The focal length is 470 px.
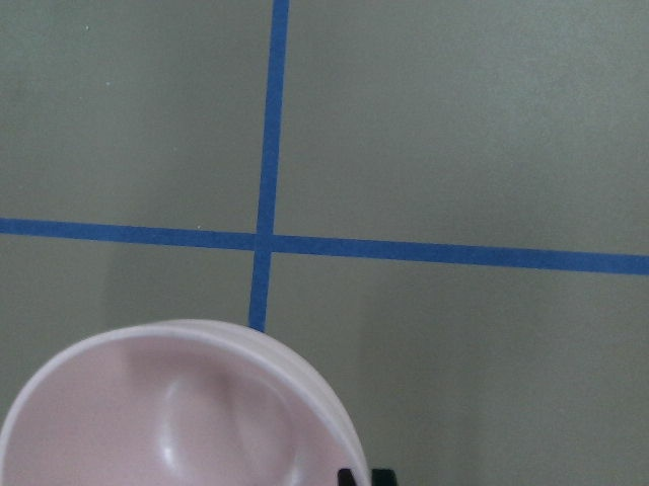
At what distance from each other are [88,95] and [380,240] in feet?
0.68

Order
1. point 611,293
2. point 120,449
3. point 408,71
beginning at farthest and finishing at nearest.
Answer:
1. point 408,71
2. point 611,293
3. point 120,449

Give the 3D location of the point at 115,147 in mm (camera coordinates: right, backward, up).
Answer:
(-130, -289, 58)

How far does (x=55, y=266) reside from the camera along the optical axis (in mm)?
287

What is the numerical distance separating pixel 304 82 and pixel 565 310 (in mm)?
190

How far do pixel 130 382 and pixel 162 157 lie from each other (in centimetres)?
14.1

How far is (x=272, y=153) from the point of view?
0.895ft

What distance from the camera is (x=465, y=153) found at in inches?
10.04

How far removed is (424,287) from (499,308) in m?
0.04

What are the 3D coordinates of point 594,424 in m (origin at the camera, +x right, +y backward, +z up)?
(0.134, -0.231, -0.091)

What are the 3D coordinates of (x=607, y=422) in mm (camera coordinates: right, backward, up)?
(140, -230, -90)

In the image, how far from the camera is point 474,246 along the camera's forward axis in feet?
0.82

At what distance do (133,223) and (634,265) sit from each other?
276 mm

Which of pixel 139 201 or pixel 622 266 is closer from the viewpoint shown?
pixel 622 266

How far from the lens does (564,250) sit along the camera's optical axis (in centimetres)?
24.2

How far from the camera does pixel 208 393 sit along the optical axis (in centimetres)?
21.1

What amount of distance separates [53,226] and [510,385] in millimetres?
281

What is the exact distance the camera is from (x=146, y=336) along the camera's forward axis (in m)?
0.19

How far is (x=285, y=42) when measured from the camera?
0.915 feet

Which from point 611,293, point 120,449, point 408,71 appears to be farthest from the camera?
point 408,71

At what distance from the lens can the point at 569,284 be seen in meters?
0.24

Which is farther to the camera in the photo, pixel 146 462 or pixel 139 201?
pixel 139 201
